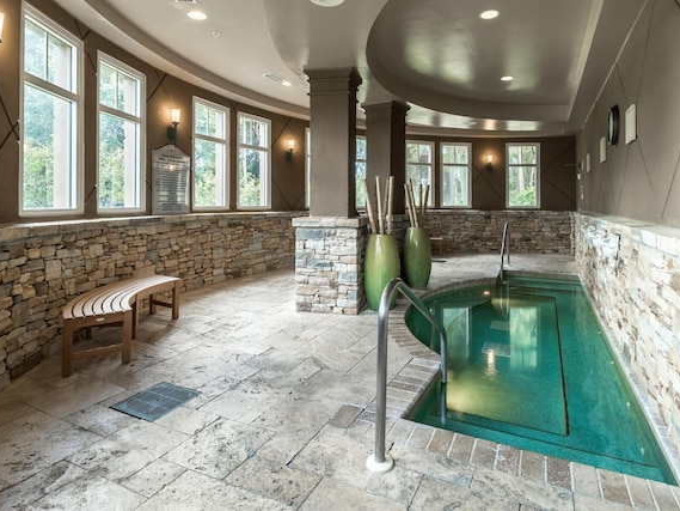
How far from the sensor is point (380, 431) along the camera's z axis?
2.01 m

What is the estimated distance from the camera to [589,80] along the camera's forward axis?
17.9 ft

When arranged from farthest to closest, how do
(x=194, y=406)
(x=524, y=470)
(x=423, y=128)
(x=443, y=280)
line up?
(x=423, y=128) > (x=443, y=280) > (x=194, y=406) > (x=524, y=470)

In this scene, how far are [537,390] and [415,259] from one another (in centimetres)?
289

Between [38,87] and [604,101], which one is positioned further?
[604,101]

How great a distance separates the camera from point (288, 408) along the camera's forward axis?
2602 mm

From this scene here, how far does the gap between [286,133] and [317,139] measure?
3.71 m

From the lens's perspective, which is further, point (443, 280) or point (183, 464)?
point (443, 280)

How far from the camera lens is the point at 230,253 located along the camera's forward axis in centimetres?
711

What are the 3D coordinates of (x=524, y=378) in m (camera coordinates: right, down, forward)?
(1.41, 0.94, 3.38)

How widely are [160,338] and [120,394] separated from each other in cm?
121

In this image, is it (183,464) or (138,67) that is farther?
(138,67)

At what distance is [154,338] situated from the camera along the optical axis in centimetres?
399

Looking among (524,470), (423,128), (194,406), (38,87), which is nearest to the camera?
(524,470)

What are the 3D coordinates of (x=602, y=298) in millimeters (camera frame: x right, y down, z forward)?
(2855, 467, 4816)

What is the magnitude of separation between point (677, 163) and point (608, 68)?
2821 millimetres

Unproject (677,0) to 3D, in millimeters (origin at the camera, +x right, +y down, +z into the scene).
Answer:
(2071, -1564, 2727)

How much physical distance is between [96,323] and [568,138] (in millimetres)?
10948

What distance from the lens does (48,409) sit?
259cm

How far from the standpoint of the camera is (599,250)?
5075 millimetres

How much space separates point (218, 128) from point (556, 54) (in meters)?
4.98

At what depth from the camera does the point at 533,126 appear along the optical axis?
8.69 m

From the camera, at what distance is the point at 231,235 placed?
23.4 ft
